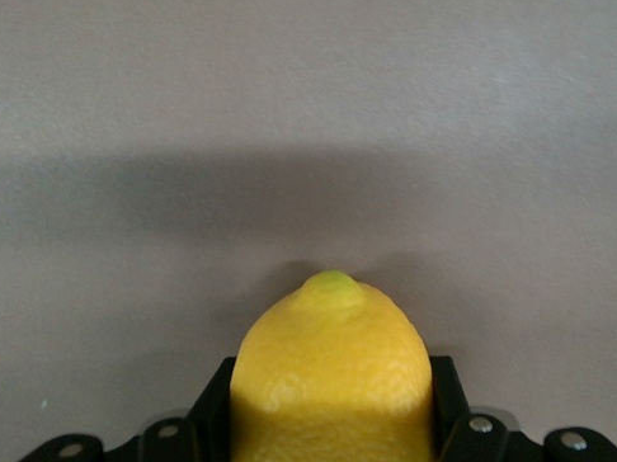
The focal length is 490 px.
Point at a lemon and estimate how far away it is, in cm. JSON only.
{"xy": [331, 378], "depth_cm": 12.2}
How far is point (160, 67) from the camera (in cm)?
16.1
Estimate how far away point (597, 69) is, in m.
0.163
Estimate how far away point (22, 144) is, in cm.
16.3
